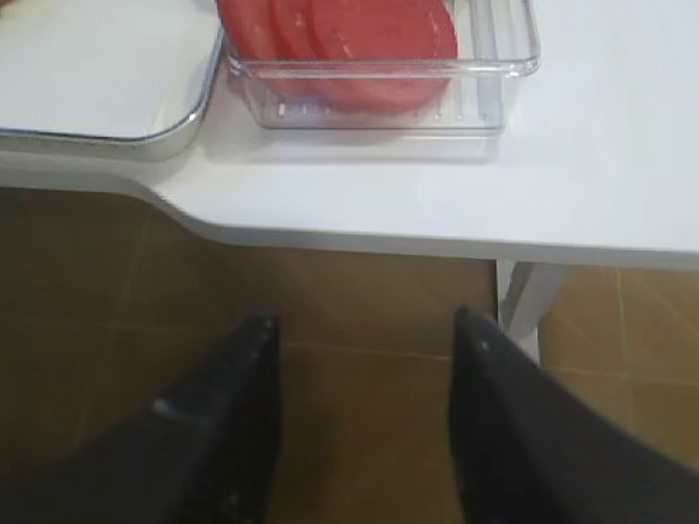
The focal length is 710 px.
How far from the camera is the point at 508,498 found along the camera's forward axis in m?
0.083

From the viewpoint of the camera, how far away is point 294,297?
123.9 cm

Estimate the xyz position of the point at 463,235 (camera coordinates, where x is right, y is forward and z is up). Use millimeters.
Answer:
(50, 310, 12)

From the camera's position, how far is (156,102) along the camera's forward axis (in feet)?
1.136

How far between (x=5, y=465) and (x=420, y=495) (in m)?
0.626

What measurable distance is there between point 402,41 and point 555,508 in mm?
296

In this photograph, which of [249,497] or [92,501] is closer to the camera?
[92,501]

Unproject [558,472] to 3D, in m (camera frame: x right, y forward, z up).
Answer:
(0.020, 0.070, -0.020)

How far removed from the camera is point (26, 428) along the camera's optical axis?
3.738 ft

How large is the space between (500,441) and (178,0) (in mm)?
352

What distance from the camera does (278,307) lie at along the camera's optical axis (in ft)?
4.038

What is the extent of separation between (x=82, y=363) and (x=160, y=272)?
0.633 feet

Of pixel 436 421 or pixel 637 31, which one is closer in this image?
pixel 637 31

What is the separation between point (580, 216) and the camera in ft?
1.030

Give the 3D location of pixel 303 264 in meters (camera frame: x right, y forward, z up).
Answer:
(-0.082, 1.270, -0.004)

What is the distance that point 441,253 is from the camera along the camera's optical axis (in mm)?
319

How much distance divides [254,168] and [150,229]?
3.372 ft

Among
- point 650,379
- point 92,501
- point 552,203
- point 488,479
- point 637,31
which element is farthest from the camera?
point 650,379

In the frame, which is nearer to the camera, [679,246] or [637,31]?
[679,246]

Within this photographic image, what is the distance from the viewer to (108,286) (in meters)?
1.254

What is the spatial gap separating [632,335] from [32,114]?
1043mm

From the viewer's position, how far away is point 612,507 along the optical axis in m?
0.062

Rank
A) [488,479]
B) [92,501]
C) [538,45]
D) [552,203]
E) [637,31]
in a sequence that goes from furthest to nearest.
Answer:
[637,31]
[552,203]
[538,45]
[488,479]
[92,501]
